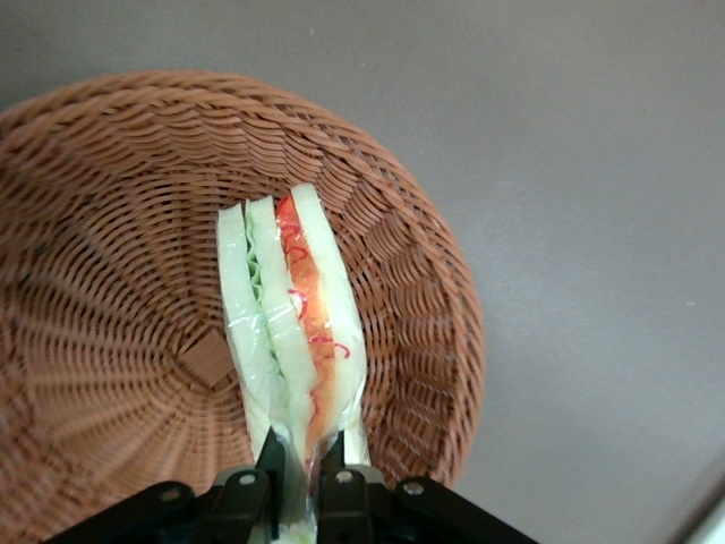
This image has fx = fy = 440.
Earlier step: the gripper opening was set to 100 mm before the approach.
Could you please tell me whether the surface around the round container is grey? Yes, it is grey.
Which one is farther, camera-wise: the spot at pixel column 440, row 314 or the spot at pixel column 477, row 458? the spot at pixel column 477, row 458
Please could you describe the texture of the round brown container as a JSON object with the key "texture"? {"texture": "woven"}
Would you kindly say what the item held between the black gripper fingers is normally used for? Eating as food
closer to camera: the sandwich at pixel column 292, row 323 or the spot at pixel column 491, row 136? the sandwich at pixel column 292, row 323
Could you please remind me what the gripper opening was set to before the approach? 100 mm
